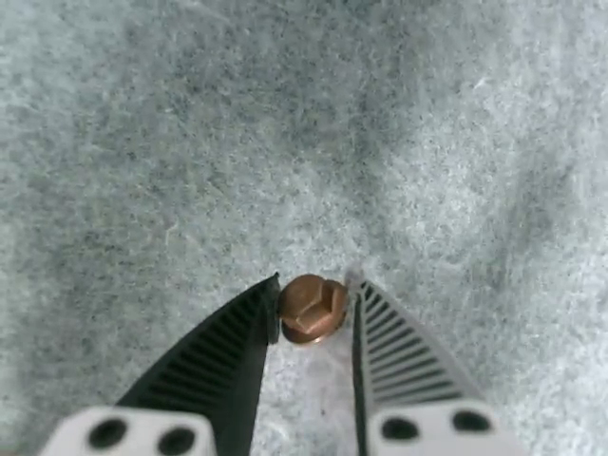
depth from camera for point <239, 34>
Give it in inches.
6.0 in or so.

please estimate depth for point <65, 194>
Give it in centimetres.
Point <65, 194> sits about 14.9 cm away.

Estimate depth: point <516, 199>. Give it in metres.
0.191 m, roughly.

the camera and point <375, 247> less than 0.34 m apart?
yes

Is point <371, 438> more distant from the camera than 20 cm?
no

